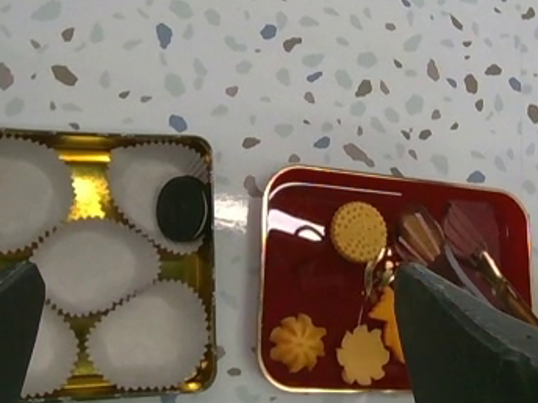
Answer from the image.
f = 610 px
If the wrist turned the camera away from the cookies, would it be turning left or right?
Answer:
left
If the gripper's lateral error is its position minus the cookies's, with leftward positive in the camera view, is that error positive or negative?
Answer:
positive
